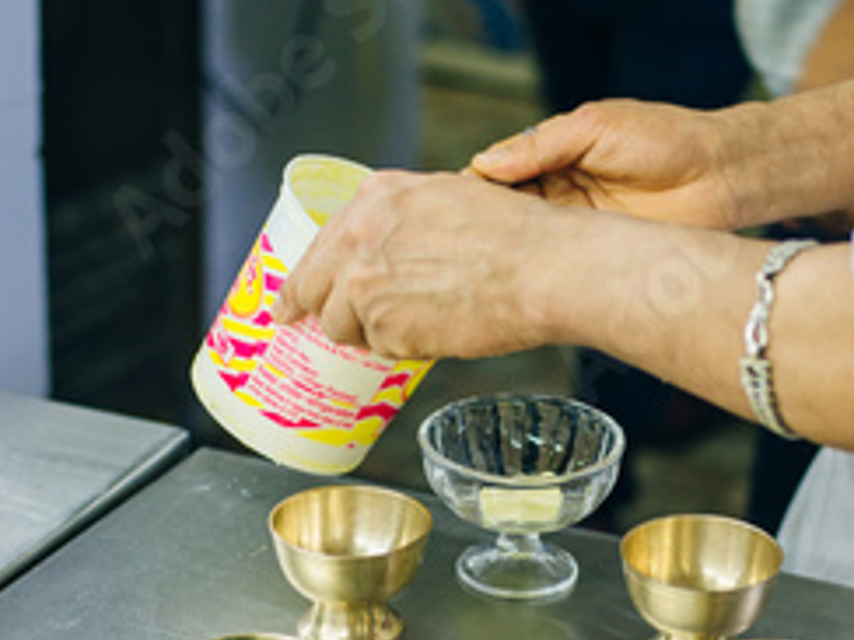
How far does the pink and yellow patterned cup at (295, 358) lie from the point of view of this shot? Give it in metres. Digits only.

1.210

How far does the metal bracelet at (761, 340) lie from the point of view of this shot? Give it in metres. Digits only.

1.112

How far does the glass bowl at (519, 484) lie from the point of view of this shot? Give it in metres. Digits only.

1.261

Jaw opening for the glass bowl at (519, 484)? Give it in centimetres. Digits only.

8.4

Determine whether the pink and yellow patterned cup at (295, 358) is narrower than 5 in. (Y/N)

Y

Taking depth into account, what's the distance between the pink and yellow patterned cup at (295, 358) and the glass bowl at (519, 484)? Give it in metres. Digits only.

0.111

